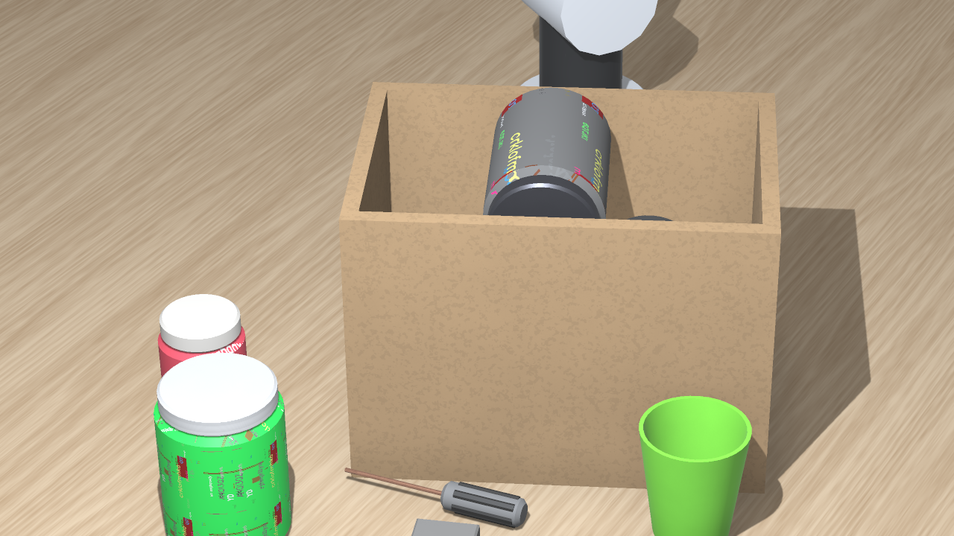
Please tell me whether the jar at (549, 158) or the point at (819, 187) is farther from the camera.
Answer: point at (819, 187)
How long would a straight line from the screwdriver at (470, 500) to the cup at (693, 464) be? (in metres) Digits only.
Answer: 0.17
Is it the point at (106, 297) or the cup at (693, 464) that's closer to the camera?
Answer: cup at (693, 464)
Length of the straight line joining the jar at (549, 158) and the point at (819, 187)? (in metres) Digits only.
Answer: 0.49
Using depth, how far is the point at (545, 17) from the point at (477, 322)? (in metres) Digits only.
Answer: 0.49
